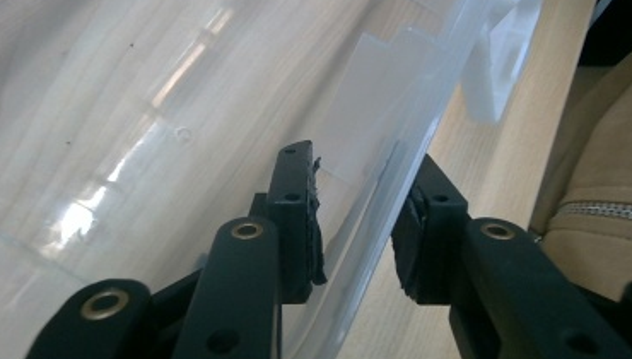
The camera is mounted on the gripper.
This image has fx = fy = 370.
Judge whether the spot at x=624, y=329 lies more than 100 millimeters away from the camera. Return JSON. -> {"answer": false}
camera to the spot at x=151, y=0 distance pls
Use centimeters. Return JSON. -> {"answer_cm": 18.5}
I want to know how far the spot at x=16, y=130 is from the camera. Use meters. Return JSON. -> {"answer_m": 0.158}
